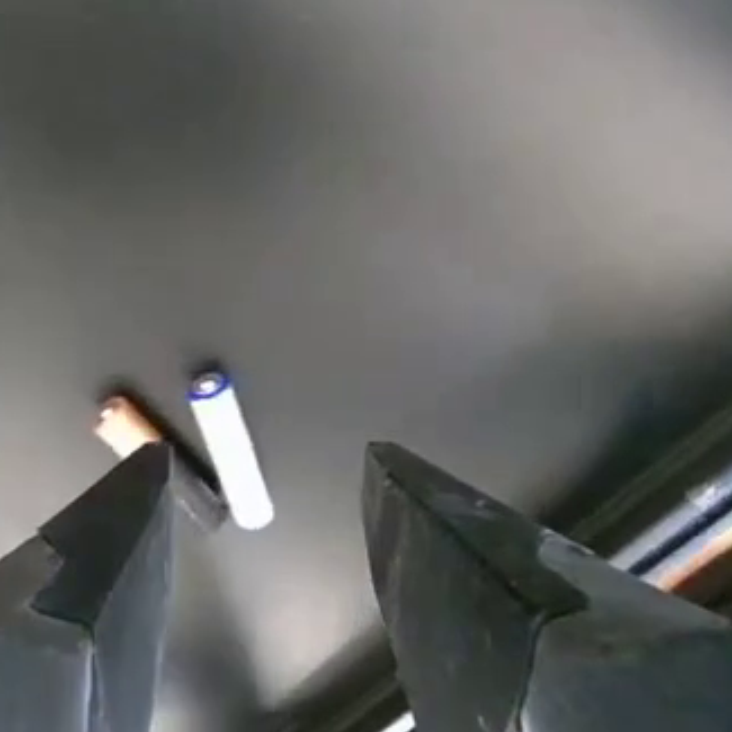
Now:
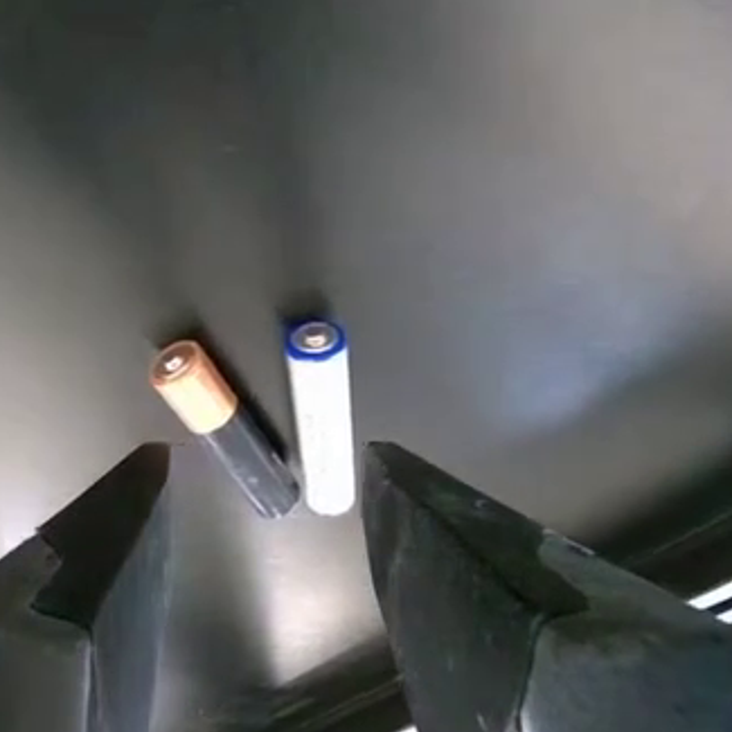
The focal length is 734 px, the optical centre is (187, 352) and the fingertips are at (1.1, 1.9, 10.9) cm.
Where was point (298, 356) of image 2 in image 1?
[195, 399]
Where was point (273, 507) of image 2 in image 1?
[206, 526]
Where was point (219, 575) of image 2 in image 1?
[185, 591]
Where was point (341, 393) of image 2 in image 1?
[240, 429]
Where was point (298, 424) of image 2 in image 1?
[212, 456]
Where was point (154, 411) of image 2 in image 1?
[103, 454]
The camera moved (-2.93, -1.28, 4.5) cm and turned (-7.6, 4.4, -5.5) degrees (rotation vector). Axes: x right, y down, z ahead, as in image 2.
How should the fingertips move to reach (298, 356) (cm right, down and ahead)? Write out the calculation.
In image 1: (195, 399)
Lens distortion: small
With the camera's turn undone = (195, 399) rotated by (7.6, -4.4, 5.5) degrees = (139, 299)
Parallax in x = 139 - 298 = -159 px
Pixels from centre = 139 - 187 = -48 px
Depth = (focal length · move right - pixels from centre · move ahead) / parallax = (734 · (-2.93) - (-48) · 4.5) / (-159) = (-2150.62 - (-216)) / (-159) = -1934.62 / (-159) = 12.2 cm
Right of the camera = (x - centre x) · depth / focal length = (298 - 187) · 12.2 / 734 = 1.8 cm
Down from the camera = (y - centre y) · depth / focal length = (356 - 352) · 12.2 / 734 = 0.1 cm
From the fingertips = (right, down, depth) - fingertips = (1.8, 0.1, 12.2) - (1.1, 1.9, 10.9) = (0.7, -1.8, 1.3) cm
Between the fingers? no
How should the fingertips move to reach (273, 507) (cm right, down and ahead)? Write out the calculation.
In image 1: (206, 526)
Lens distortion: small
With the camera's turn undone = (206, 526) rotated by (7.6, -4.4, 5.5) degrees = (138, 424)
Parallax in x = 138 - 273 = -135 px
Pixels from centre = 138 - 187 = -49 px
Depth = (focal length · move right - pixels from centre · move ahead) / parallax = (734 · (-2.93) - (-49) · 4.5) / (-135) = (-2150.62 - (-220.5)) / (-135) = -1930.12 / (-135) = 14.3 cm
Right of the camera = (x - centre x) · depth / focal length = (273 - 187) · 14.3 / 734 = 1.7 cm
Down from the camera = (y - centre y) · depth / focal length = (507 - 352) · 14.3 / 734 = 3.0 cm
From the fingertips = (right, down, depth) - fingertips = (1.7, 3.0, 14.3) - (1.1, 1.9, 10.9) = (0.6, 1.1, 3.4) cm
Between the fingers? no
